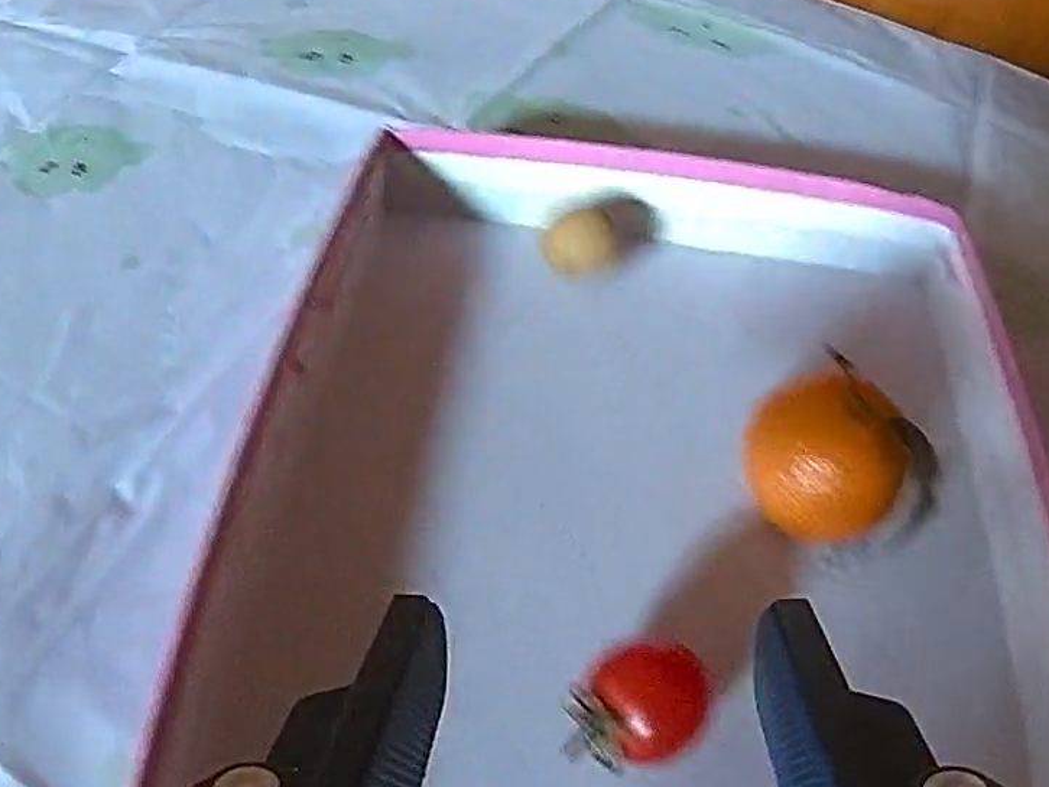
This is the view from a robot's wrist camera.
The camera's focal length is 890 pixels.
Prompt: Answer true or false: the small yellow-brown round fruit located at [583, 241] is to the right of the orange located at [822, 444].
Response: false

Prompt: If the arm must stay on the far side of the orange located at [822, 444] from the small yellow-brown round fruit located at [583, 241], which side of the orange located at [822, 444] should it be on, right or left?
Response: right

